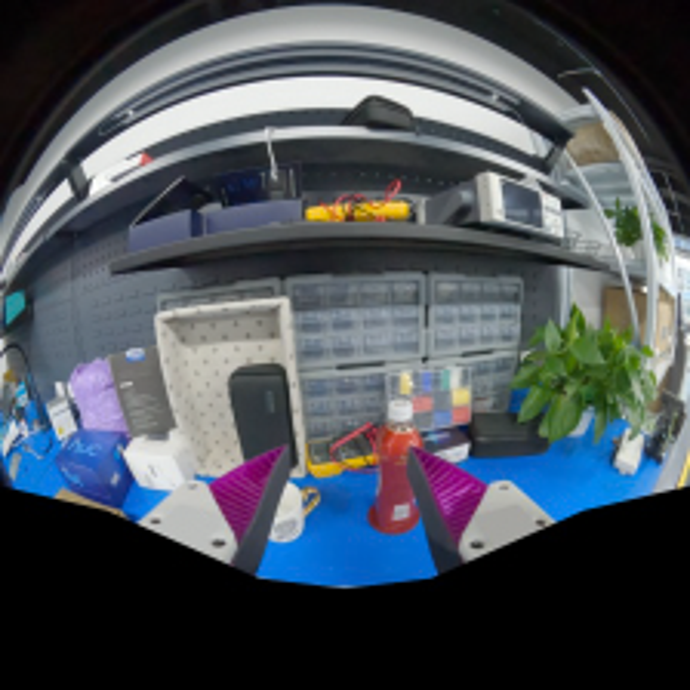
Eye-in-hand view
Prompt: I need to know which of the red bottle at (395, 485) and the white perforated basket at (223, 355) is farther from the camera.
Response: the white perforated basket

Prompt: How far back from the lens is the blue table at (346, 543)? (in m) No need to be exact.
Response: about 0.33 m

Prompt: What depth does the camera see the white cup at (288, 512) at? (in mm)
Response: about 308 mm

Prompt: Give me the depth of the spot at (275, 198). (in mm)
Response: about 515 mm

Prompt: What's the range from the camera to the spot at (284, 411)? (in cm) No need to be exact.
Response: about 46 cm

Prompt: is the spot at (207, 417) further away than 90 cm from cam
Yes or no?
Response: no

